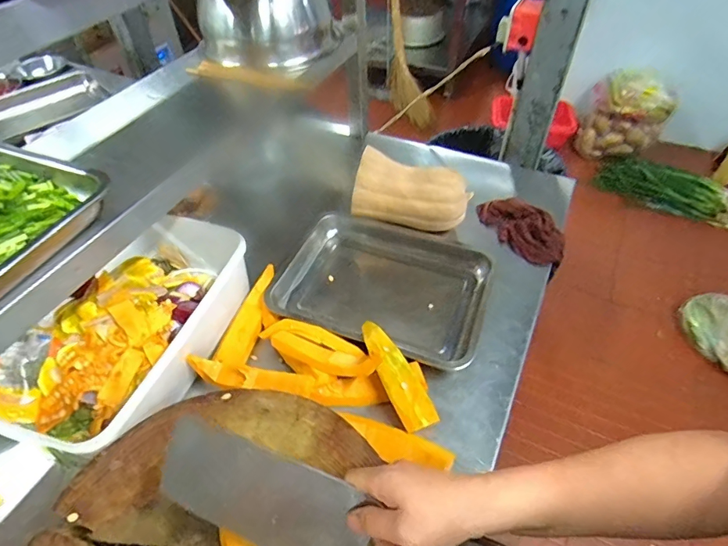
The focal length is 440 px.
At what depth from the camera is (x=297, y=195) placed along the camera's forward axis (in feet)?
3.573

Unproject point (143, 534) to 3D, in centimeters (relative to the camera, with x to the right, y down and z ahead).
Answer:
(-23.0, 27.3, 45.5)

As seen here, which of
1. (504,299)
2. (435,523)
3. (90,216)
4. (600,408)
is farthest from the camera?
(600,408)

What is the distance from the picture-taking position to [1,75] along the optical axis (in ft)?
4.872

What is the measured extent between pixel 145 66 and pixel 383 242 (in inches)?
53.44

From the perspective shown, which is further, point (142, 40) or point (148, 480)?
point (142, 40)

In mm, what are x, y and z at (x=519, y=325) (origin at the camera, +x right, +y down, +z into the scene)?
(257, 86, 728)

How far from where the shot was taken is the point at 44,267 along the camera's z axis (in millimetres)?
521

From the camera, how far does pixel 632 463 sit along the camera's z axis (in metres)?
0.332

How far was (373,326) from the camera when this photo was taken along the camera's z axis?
65.9cm

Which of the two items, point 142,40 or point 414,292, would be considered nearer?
point 414,292

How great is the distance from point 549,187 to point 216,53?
0.802m

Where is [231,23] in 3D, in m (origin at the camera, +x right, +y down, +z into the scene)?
(-0.253, -0.477, 0.837)

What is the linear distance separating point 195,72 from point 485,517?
0.876 m

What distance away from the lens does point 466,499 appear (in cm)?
33.9

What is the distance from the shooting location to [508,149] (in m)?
1.165

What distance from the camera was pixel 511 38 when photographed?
958 millimetres

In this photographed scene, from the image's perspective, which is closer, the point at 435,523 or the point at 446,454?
the point at 435,523

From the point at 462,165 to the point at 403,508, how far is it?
0.913 meters

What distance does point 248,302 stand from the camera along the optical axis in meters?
0.763

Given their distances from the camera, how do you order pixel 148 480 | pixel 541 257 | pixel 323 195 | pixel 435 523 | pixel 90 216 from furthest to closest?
pixel 323 195 > pixel 541 257 > pixel 90 216 > pixel 148 480 > pixel 435 523

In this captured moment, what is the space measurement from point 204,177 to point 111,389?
1.618ft

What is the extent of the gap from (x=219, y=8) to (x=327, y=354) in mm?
692
